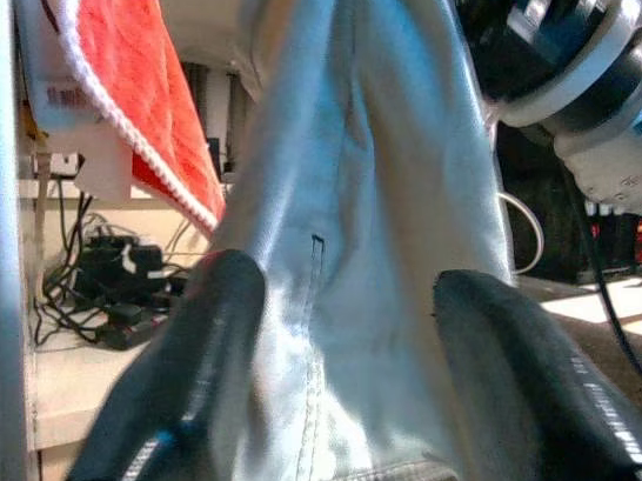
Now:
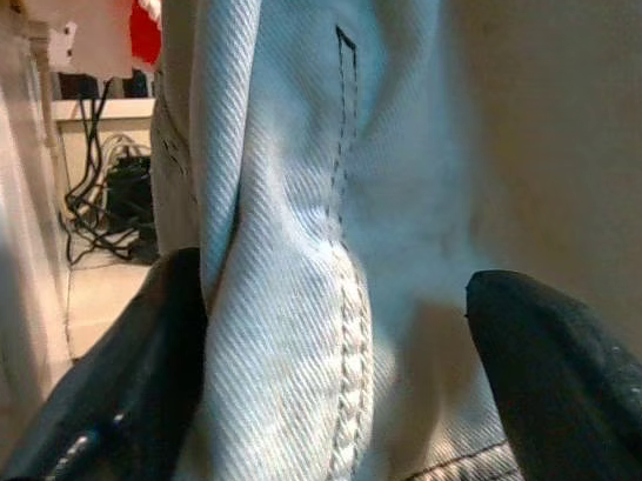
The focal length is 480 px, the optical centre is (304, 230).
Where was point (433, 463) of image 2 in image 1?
out of view
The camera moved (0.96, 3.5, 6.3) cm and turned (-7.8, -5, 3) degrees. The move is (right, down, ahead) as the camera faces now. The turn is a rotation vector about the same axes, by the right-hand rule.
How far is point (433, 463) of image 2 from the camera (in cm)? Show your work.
In image 1: out of view, so can't triangulate
Depth ≈ 9.6 cm
